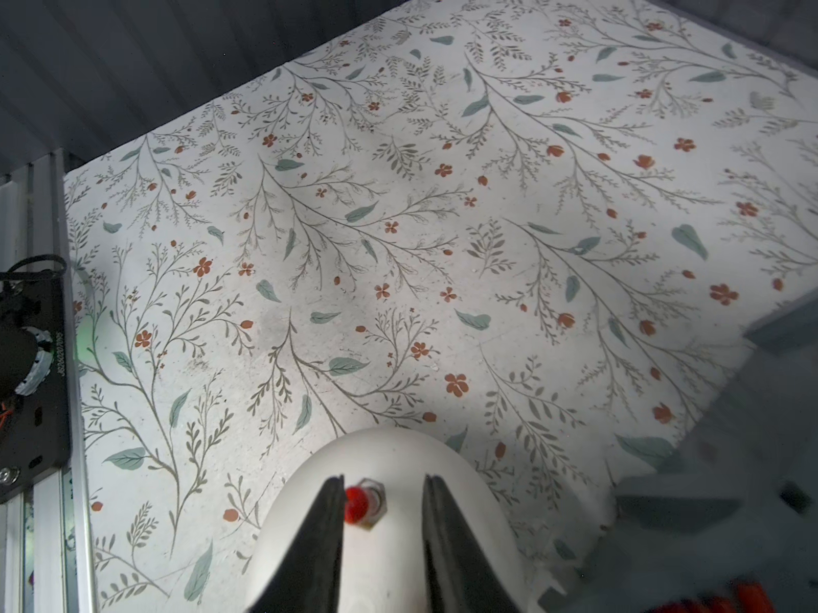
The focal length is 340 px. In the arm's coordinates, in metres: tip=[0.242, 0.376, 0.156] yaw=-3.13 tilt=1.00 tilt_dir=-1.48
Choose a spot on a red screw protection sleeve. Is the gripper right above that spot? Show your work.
Red screw protection sleeve: pixel (357, 503)
Going straight down, the gripper lands at: (400, 501)
Gap right in the image ≈ -0.012 m
Gap up in the image ≈ -0.001 m
Image right, in the arm's axes = (cos(yaw), sin(yaw)) = (cos(-3.13), sin(-3.13)) = (-1.000, -0.012)
Image up, in the arm's axes = (-sin(yaw), cos(yaw)) = (0.012, -1.000)
Move = gap right × image right + gap up × image up = -0.012 × (-1.000, -0.012) + (-0.001) × (0.012, -1.000) = (0.012, 0.001) m
Goal = tip + move = (0.242, 0.376) + (0.012, 0.001) = (0.254, 0.377) m
Length of the move = √(0.012² + 0.001²) = 0.012 m
Lined up (within 0.02 m)? 0.012 < 0.02, so yes
